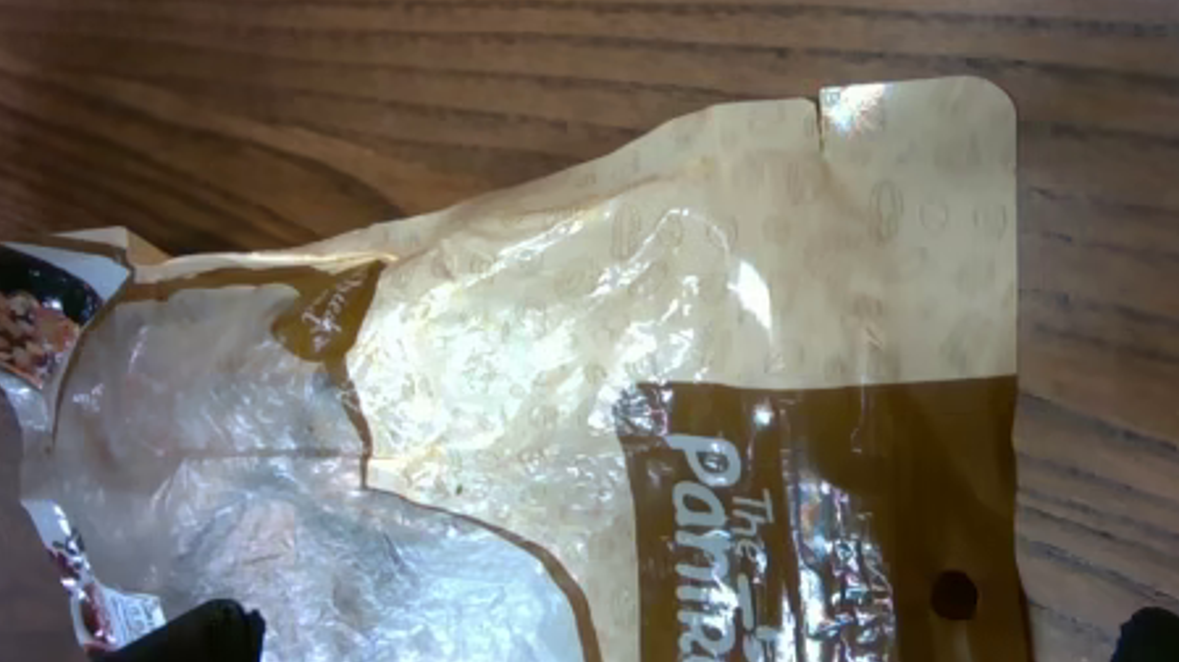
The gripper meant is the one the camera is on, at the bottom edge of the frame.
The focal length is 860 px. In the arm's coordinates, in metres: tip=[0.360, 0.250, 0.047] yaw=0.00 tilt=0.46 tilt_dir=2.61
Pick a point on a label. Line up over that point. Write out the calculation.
Label: pixel (833, 631)
Where the gripper would land: (811, 515)
Offset right in the image: about 0.004 m
Offset up in the image: about -0.019 m
Image right, in the arm's axes = (cos(yaw), sin(yaw)) = (cos(0.00), sin(0.00)) = (1.000, 0.000)
Image up, in the arm's axes = (-sin(yaw), cos(yaw)) = (0.000, 1.000)
Move = offset right * image right + offset up * image up = 0.004 * (1.000, 0.000) + (-0.019) * (0.000, 1.000) = (0.004, -0.019) m
Target = tip + move = (0.360, 0.250) + (0.004, -0.019) = (0.364, 0.231) m
Distance to move = sqrt(0.004^2 + (-0.019)^2) = 0.019 m
Lined up before moving (within 0.02 m)? 0.019 < 0.02, so yes
